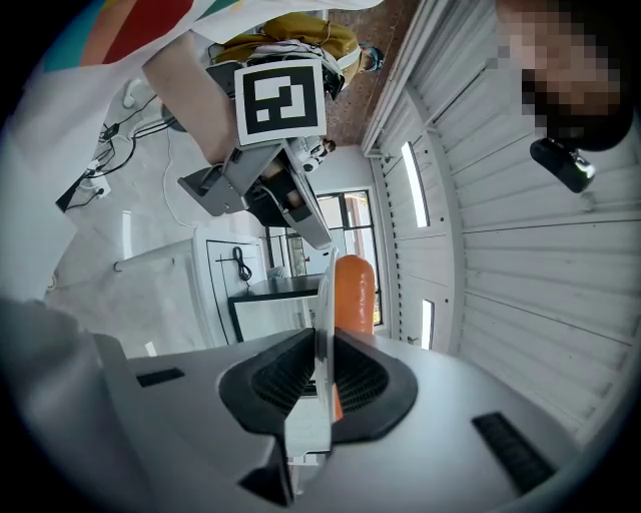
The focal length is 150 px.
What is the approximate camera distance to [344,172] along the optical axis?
11.032 feet

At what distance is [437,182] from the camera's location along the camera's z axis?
166.1cm

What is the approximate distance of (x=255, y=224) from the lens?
8.985 feet

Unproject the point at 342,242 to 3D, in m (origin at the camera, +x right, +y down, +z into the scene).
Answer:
(0.466, -0.276, 3.394)

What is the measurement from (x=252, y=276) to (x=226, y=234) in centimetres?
27.8

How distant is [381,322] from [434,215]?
293.8cm

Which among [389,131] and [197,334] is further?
[389,131]

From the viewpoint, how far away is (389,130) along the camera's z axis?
2430 millimetres

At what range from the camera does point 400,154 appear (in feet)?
7.693

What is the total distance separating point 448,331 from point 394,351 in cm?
236.0

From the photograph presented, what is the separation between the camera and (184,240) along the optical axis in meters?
0.455

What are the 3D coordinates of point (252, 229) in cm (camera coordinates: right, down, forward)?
(-123.4, -45.4, 256.5)

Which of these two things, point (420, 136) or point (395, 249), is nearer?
point (420, 136)

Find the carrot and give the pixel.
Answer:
(352, 291)

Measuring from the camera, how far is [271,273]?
242.2 cm

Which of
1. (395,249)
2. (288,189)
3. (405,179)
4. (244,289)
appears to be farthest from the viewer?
(395,249)

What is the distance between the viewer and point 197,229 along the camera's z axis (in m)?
0.431

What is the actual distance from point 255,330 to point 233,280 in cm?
25.1
